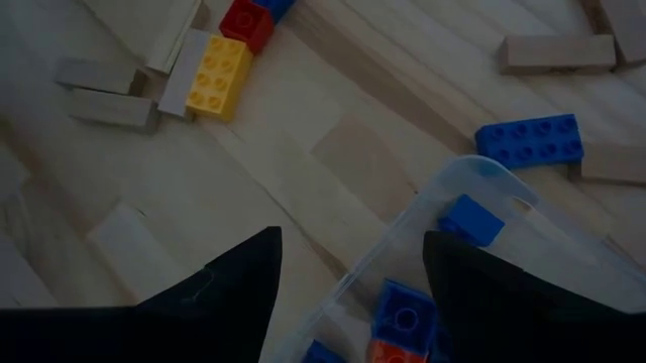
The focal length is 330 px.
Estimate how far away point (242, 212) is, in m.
0.261
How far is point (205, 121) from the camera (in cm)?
27.7
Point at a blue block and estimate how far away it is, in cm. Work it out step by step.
Position in the image: (537, 141)
Edge pixels: (526, 120), (532, 165)
Size in the image = √((532 − 526)² + (165 − 120)²) = 45 px
True size ≈ 3.2 cm
Depth = focal length × true size ÷ size in the image = 330 × 3.2 ÷ 45 = 23.5 cm
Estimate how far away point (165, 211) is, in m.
0.267
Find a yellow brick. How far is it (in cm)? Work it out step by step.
Position in the image: (223, 71)
Edge pixels: (208, 115), (232, 40)
Size in the image = √((232 − 208)² + (115 − 40)²) = 79 px
True size ≈ 6.4 cm
Depth = focal length × true size ÷ size in the image = 330 × 6.4 ÷ 79 = 26.7 cm
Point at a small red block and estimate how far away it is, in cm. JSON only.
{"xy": [247, 23], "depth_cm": 26.4}
